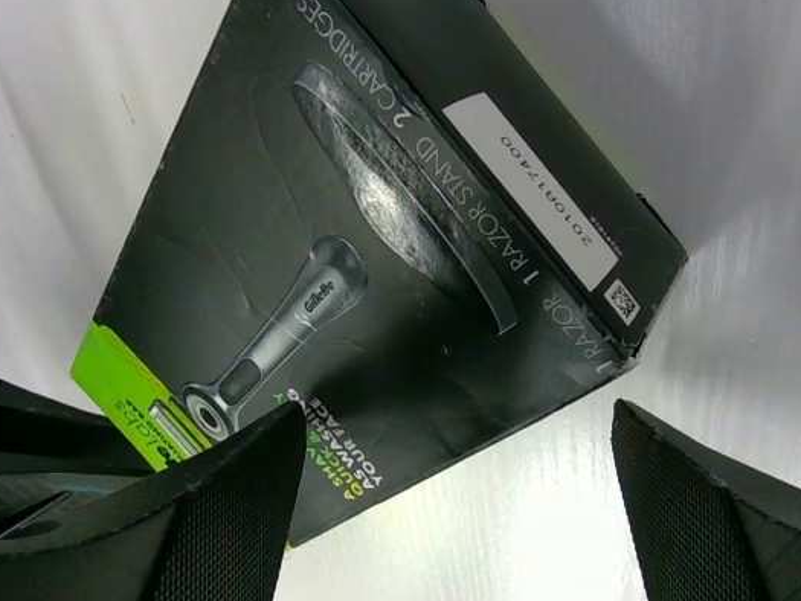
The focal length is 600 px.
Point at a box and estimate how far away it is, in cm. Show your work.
Pixel: (385, 240)
Edge pixels: (194, 85), (485, 445)
Size in pixels = √((485 − 194)² + (445 − 85)²) = 463 px
Physical size ≈ 9.3 cm
Depth = focal length × physical size ÷ size in pixels = 600 × 9.3 ÷ 463 = 12.1 cm
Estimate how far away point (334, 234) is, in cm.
11.7
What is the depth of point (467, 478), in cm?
21.5
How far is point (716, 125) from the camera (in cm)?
12.7
